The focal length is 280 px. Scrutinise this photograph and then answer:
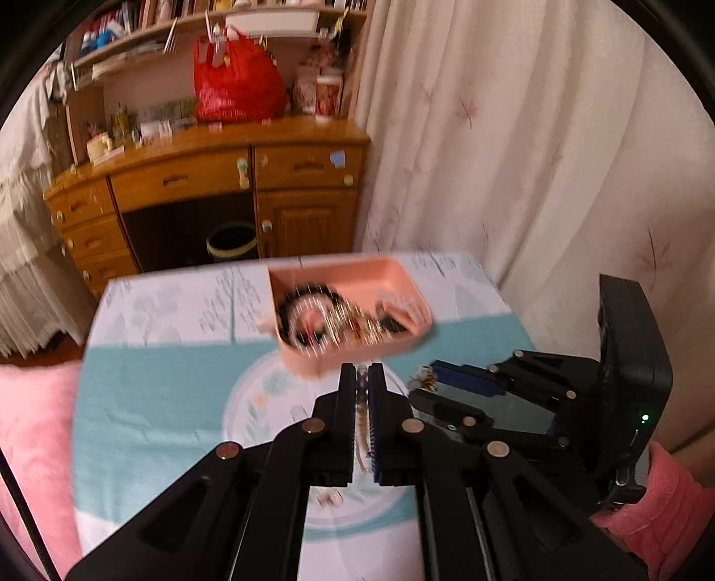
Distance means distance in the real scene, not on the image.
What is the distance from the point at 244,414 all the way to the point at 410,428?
23.0 centimetres

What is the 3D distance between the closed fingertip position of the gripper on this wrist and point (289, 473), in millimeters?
76

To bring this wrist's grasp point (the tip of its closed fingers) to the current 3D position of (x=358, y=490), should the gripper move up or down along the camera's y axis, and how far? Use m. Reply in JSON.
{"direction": "down", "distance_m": 0.142}

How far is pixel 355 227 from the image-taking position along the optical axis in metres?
0.968

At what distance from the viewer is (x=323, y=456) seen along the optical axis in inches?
2.76

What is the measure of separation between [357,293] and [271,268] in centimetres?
12.3

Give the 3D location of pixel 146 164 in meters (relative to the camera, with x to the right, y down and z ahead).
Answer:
(-0.611, -0.406, 0.550)

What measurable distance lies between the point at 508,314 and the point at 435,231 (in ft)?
0.913

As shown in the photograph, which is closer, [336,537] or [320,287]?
[336,537]

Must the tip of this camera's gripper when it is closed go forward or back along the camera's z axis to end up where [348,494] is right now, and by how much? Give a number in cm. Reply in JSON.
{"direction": "forward", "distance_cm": 8.3}

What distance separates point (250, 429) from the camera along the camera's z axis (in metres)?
0.240

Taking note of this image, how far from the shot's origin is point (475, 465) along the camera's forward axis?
6.3cm

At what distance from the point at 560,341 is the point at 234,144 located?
2.820 feet

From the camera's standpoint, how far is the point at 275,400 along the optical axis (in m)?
0.266

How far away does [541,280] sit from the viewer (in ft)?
1.155

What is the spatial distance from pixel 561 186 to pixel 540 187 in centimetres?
3.6

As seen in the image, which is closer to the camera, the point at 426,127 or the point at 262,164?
the point at 426,127

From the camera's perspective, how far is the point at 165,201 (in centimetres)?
66.0

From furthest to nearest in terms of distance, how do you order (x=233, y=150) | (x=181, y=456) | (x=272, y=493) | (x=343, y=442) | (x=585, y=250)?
(x=233, y=150), (x=585, y=250), (x=181, y=456), (x=343, y=442), (x=272, y=493)

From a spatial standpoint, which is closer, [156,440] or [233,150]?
[156,440]

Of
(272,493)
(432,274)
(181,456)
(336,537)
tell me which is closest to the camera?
(272,493)

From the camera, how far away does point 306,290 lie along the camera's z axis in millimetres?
355

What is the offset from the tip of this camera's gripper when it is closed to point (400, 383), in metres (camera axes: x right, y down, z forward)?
(0.050, 0.056, 0.170)

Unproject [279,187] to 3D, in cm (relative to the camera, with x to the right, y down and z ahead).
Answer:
(-23.4, -35.2, 76.2)

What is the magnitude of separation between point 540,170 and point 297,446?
447mm

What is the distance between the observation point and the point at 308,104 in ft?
2.846

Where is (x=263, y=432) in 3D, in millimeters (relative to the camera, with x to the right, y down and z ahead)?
(-92, 128, 241)
